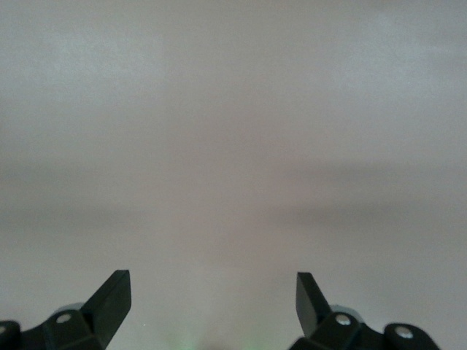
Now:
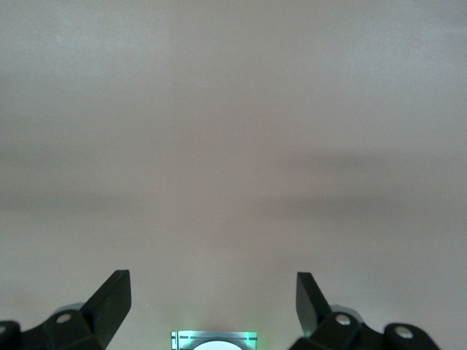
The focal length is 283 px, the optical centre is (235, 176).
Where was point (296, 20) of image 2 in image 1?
[283, 43]
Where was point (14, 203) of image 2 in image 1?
[13, 224]
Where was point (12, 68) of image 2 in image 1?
[13, 95]
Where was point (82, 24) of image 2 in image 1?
[79, 52]
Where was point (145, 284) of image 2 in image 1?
[142, 302]
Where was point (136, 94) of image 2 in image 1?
[131, 116]
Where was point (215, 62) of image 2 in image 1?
[207, 84]
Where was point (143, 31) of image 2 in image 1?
[137, 57]
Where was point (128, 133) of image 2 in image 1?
[124, 153]
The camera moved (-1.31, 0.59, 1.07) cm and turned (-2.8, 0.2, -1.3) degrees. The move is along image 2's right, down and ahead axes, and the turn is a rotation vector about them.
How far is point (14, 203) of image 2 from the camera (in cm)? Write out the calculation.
In image 1: (13, 224)
Lens distortion: small
Without the rotation = (13, 224) rotated by (2.8, -0.2, 1.3) degrees = (12, 205)
Parallax in x = 12 - 14 = -2 px, too small to triangulate
Estimated depth ≈ 52.7 cm
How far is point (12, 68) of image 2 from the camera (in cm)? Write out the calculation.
In image 1: (13, 95)
Lens distortion: small
Without the rotation = (13, 95) rotated by (2.8, -0.2, 1.3) degrees = (10, 74)
Parallax in y = 74 - 68 = 6 px, too small to triangulate
Estimated depth ≈ 45.9 cm
